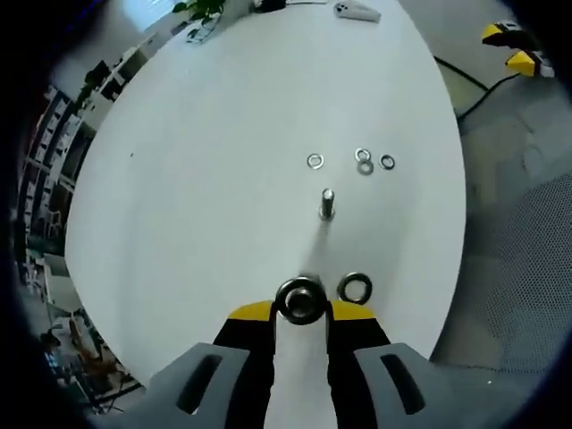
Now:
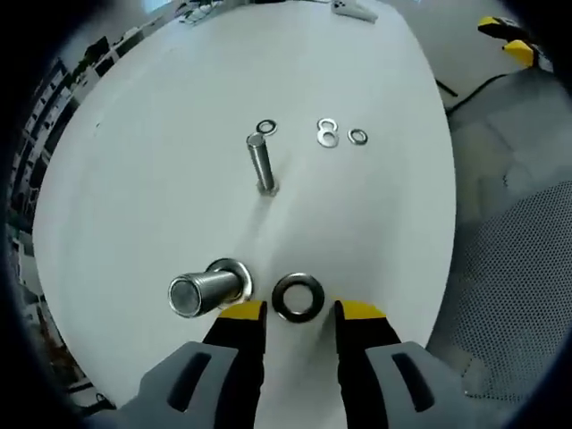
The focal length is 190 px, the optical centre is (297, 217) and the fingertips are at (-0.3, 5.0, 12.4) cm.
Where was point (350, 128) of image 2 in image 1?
[380, 155]
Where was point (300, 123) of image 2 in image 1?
[341, 155]
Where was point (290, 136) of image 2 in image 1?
[335, 167]
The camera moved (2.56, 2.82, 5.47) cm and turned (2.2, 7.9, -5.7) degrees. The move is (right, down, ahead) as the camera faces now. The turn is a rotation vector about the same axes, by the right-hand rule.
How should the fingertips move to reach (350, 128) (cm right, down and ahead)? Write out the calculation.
In image 1: (380, 155)
Lens distortion: too large to triangulate
Depth ≈ 16.4 cm
Right of the camera ≈ 5.2 cm
Down from the camera ≈ -8.6 cm
Offset = (right, down, depth) − fingertips = (5.2, -8.6, 16.4) − (-0.3, 5.0, 12.4) = (5.5, -13.6, 4.0) cm
Between the fingers? no
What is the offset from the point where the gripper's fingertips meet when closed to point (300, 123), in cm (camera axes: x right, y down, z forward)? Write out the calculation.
In image 1: (341, 155)
Lens distortion: too large to triangulate
Depth ≈ 16.4 cm
Right of the camera ≈ 0.3 cm
Down from the camera ≈ -8.9 cm
Offset = (right, down, depth) − fingertips = (0.3, -8.9, 16.4) − (-0.3, 5.0, 12.4) = (0.6, -13.9, 4.0) cm
Between the fingers? no
